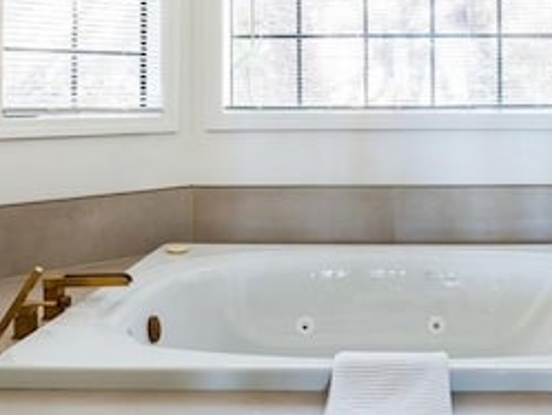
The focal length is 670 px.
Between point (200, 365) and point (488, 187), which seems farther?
point (488, 187)

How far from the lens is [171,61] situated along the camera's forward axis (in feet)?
9.21

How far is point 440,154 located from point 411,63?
15.7 inches

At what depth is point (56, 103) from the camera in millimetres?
2657

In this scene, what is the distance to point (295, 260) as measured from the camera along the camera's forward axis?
8.27 feet

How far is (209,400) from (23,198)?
4.72 feet

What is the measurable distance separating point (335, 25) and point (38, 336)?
1.66m

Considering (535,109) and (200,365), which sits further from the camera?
(535,109)

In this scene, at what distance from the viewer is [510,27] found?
2.62 m

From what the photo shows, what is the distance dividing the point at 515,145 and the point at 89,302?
1.67 m

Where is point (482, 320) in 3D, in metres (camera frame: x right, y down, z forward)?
(0.74, 0.41, 2.36)

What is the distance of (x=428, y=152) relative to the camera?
2.69 metres

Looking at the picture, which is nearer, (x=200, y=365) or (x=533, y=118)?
(x=200, y=365)

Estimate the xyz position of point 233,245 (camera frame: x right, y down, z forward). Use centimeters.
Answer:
(-15, 14, 278)

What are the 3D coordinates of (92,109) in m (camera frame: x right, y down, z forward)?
(-0.67, -0.38, 2.73)

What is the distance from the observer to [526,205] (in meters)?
2.62

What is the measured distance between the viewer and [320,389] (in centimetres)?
145

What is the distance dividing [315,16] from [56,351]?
1.71 m

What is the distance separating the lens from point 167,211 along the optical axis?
9.34ft

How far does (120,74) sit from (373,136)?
102 cm

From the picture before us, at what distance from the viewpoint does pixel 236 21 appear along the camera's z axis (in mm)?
2836
